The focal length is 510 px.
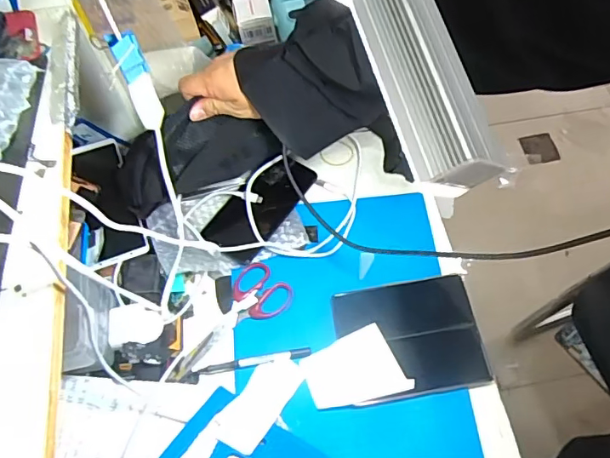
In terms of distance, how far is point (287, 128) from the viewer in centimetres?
53.7

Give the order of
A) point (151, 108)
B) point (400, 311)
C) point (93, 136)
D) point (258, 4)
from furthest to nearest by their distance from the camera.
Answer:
point (258, 4) → point (93, 136) → point (400, 311) → point (151, 108)

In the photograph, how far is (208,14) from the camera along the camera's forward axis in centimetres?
73.8

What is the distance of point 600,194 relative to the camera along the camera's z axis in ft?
5.326

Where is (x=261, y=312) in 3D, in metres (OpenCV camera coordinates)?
(-0.050, 0.097, 0.594)

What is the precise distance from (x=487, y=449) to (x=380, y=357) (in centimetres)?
14.3

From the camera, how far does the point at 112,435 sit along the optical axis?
52.0 cm

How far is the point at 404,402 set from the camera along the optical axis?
0.550 m

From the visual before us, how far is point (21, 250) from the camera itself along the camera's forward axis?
373 mm

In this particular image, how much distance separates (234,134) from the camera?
596 mm

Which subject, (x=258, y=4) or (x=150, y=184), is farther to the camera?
(x=258, y=4)

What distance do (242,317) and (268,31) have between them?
0.451m

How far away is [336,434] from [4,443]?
322 millimetres

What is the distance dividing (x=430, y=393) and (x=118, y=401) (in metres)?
0.330

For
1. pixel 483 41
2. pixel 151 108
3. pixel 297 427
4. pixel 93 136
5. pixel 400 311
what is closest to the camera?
pixel 483 41

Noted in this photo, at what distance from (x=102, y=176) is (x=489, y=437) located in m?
0.609

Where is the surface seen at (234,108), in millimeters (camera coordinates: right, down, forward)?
(-78, -133, 564)

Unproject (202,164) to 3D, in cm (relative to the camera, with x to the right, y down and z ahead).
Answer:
(-12.0, -7.6, 60.4)

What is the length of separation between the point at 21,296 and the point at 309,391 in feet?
1.006

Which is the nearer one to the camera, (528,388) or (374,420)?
(374,420)

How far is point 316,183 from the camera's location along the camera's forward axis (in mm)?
675

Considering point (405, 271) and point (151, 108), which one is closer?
point (151, 108)

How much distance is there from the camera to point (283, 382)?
55.8cm
